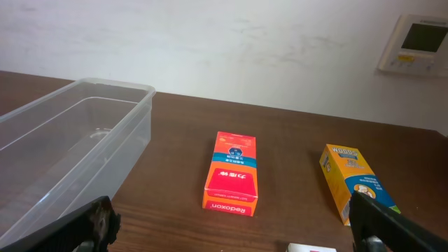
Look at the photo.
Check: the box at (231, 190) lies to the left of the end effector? no
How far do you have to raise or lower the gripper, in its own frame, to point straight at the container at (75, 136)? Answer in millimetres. Move 107 millimetres down.
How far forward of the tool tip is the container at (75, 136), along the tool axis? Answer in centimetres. I'd say 26.8 centimetres.
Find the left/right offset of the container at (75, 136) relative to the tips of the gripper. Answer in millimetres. Should be 253 millimetres to the left.
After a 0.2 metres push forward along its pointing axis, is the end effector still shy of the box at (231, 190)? no
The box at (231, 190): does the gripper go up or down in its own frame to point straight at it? Move the gripper down.
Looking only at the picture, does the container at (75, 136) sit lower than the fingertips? No.
